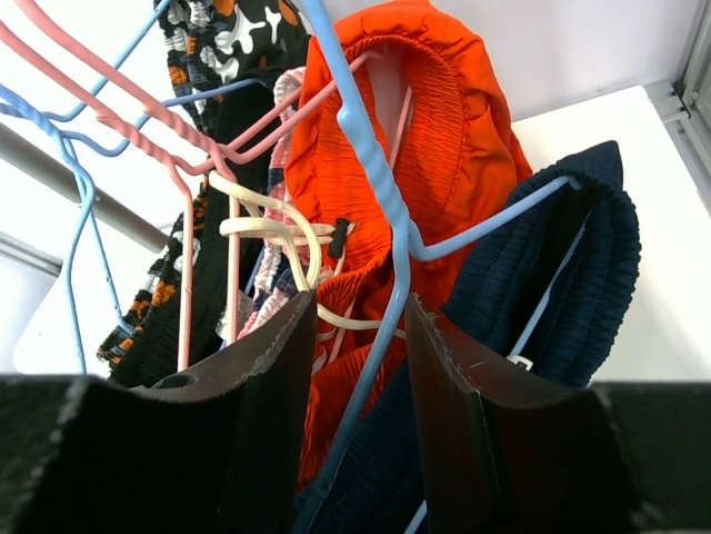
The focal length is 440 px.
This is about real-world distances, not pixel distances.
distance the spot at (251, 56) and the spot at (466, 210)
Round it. 26 cm
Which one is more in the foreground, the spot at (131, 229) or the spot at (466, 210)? the spot at (466, 210)
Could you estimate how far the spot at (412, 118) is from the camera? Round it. 28 cm
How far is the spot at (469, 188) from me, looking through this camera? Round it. 28 cm
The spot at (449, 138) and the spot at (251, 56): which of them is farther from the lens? the spot at (251, 56)
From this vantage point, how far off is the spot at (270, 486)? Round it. 9 cm
